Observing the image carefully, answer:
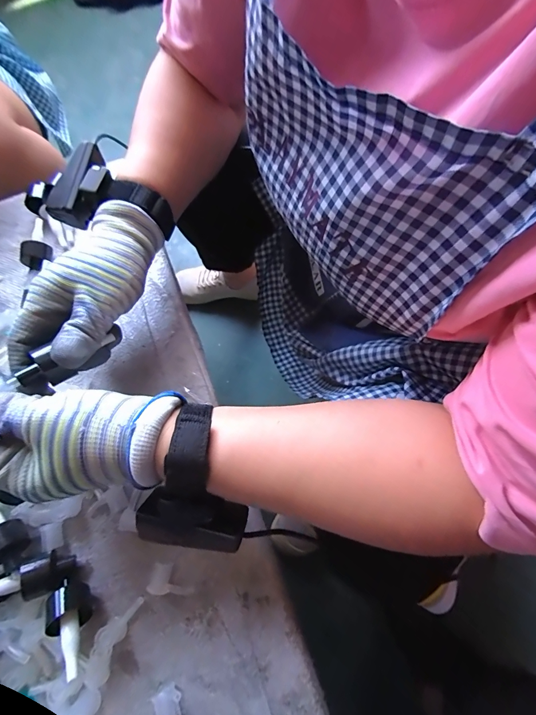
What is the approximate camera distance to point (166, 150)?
30.2 centimetres

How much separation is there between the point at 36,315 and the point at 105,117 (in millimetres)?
1156

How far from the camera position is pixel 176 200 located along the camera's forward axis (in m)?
0.318

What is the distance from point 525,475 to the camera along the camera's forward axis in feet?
0.495

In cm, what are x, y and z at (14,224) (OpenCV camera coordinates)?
(-31.9, -16.7, 41.1)

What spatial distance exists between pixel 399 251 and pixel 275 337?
1.059 ft

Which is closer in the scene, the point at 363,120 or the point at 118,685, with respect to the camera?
the point at 363,120

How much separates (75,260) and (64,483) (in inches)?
6.37

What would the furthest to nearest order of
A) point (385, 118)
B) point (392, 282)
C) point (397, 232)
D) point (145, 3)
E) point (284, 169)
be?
point (145, 3), point (284, 169), point (392, 282), point (397, 232), point (385, 118)

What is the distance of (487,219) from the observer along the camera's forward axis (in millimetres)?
141

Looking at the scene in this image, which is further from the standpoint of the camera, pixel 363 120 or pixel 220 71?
pixel 220 71

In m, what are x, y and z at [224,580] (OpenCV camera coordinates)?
(-0.035, 0.182, 0.267)

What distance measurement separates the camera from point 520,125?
0.119 metres

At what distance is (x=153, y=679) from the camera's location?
24.7 centimetres

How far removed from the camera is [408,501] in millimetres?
179

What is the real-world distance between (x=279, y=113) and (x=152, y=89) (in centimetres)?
19.3

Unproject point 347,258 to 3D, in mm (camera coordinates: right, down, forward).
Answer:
(51, -64, 209)

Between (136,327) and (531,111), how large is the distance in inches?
13.26

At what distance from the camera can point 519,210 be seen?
0.131m

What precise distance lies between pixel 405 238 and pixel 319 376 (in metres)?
0.293

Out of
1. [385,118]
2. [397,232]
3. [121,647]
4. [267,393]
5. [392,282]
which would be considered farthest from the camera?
[267,393]

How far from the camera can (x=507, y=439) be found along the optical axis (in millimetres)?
151
